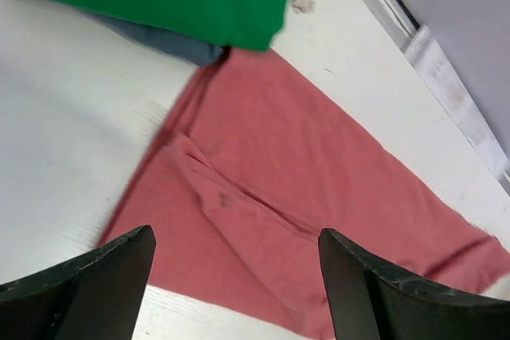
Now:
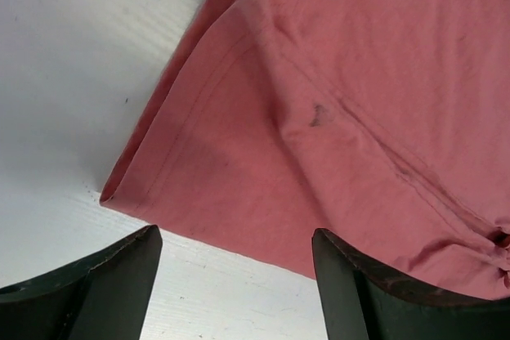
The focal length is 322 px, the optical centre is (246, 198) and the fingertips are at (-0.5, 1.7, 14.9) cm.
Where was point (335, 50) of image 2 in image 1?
[236, 160]
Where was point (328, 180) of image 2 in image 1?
[242, 240]
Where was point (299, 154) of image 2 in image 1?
[217, 224]
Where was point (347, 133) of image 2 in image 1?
[249, 209]
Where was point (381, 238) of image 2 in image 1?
[294, 280]
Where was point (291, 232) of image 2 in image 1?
[225, 278]
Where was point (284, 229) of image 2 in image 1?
[219, 276]
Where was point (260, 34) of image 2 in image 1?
[177, 161]
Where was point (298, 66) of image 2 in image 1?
[204, 174]
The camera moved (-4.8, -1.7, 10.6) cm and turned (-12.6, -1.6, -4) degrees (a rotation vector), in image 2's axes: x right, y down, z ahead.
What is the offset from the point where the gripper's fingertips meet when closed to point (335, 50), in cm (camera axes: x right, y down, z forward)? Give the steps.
In image 1: (236, 160)
Lens distortion: small
With the camera's turn undone = (236, 160) rotated by (12.6, 1.6, 4) degrees = (250, 85)
Disparity in x = 250 − 335 = -85 px
Pixels from centre = 250 − 246 = 4 px
Depth = (focal length × move right − pixels from centre × move ahead) / disparity = (322 × (-4.8) − 4 × 10.6) / (-85) = (-1545.6 − 42.4) / (-85) = -1588 / (-85) = 18.7 cm
Right of the camera = (x − centre x) × depth / focal length = (335 − 246) × 18.7 / 322 = 5.2 cm
Down from the camera = (y − centre y) × depth / focal length = (50 − 198) × 18.7 / 322 = -8.6 cm
From the fingertips = (right, down, depth) − fingertips = (5.2, -8.6, 18.7) − (-0.5, 1.7, 14.9) = (5.7, -10.3, 3.8) cm
If I closed now, would that point be between the fingertips? no
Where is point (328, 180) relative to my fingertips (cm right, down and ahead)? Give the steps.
In image 1: (242, 240)
Lens distortion: small
With the camera's turn undone = (242, 240) rotated by (12.6, 1.6, 4) degrees = (251, 169)
Disparity in x = 251 − 328 = -77 px
Pixels from centre = 251 − 246 = 5 px
Depth = (focal length × move right − pixels from centre × move ahead) / disparity = (322 × (-4.8) − 5 × 10.6) / (-77) = (-1545.6 − 53) / (-77) = -1598.6 / (-77) = 20.8 cm
Right of the camera = (x − centre x) × depth / focal length = (328 − 246) × 20.8 / 322 = 5.3 cm
Down from the camera = (y − centre y) × depth / focal length = (180 − 198) × 20.8 / 322 = -1.2 cm
From the fingertips = (right, down, depth) − fingertips = (5.3, -1.2, 20.8) − (-0.5, 1.7, 14.9) = (5.8, -2.9, 5.9) cm
If I closed now, would that point be between the fingertips? no
